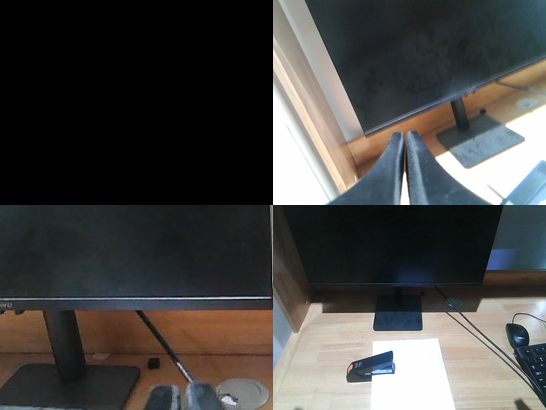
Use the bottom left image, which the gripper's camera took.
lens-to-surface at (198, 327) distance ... 683 mm
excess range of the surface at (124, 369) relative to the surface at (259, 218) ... 265 mm
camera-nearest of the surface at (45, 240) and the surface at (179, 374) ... the surface at (45, 240)
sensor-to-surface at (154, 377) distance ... 666 mm
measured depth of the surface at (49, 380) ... 686 mm
